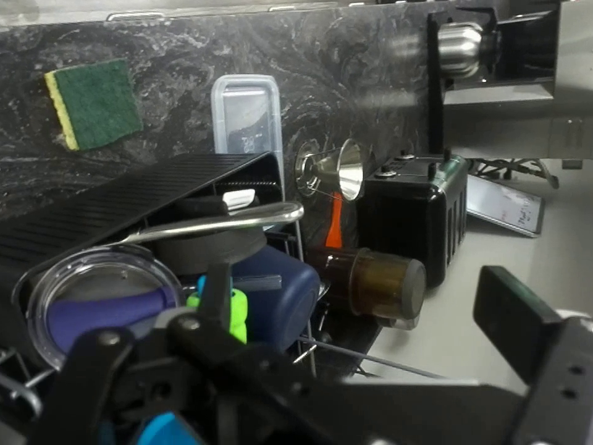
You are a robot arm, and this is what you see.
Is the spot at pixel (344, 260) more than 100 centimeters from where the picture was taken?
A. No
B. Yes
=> A
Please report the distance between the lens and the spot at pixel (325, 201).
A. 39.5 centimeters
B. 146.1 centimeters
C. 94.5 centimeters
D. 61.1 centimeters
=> C
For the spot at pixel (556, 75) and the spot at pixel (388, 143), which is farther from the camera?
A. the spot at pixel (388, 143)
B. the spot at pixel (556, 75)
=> B
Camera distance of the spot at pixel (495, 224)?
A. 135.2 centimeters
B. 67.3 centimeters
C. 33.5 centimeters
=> A
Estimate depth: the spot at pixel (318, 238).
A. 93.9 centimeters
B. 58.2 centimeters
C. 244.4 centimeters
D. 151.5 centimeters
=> A
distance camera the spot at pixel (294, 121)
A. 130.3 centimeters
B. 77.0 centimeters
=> B
